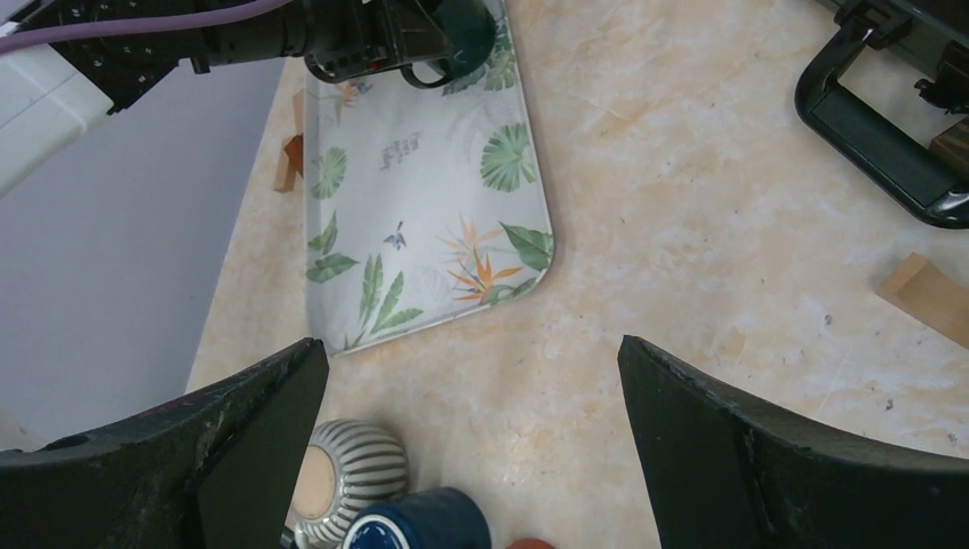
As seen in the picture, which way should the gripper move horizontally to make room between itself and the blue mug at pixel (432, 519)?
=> right
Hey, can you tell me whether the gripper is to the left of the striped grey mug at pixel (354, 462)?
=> no
